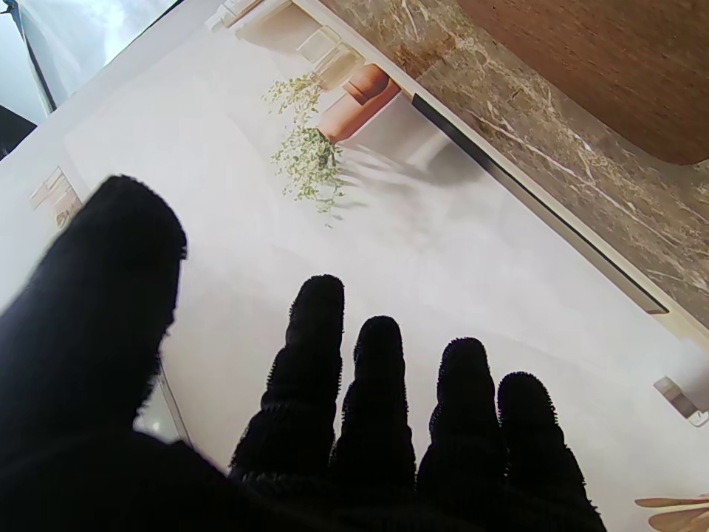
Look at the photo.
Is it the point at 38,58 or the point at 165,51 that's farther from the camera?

the point at 38,58

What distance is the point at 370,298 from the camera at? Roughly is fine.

644 mm

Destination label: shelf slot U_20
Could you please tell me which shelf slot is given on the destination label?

Shelf slot U_20

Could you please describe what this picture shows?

Black, fuzzy fingers reach over a pale surface showing a plant and a terracotta-coloured vase, with a brown marbled surface and a brown wood-like shape at the upper right.

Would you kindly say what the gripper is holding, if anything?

The black, fuzzy fingers do not appear to be holding anything.

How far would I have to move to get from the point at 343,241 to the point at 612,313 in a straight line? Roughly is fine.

402 mm

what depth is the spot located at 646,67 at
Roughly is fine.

230 mm

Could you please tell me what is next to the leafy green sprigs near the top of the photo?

The green sprigs are next to a terracotta-coloured, vase-like object.

